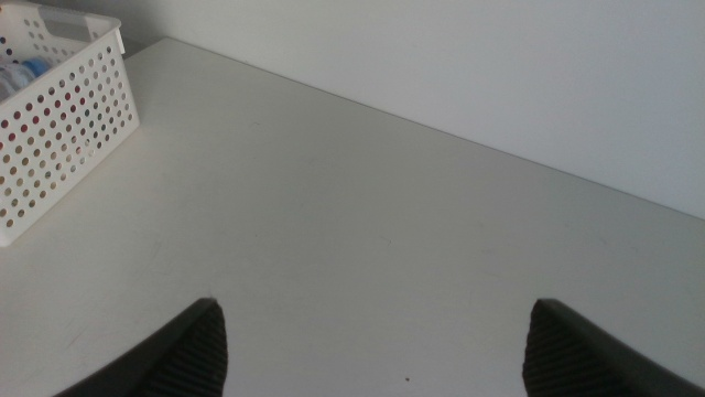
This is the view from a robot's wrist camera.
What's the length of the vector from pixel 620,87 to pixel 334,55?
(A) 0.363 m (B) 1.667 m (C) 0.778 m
A
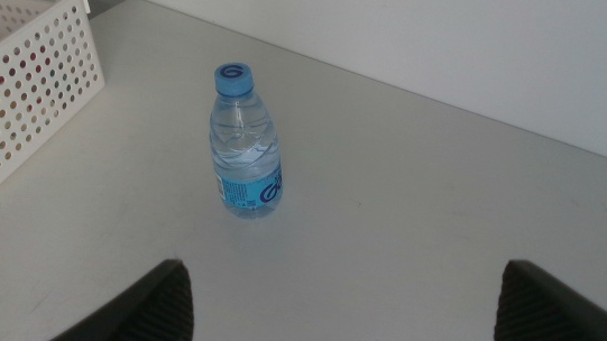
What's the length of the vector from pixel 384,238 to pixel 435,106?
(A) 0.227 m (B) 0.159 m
A
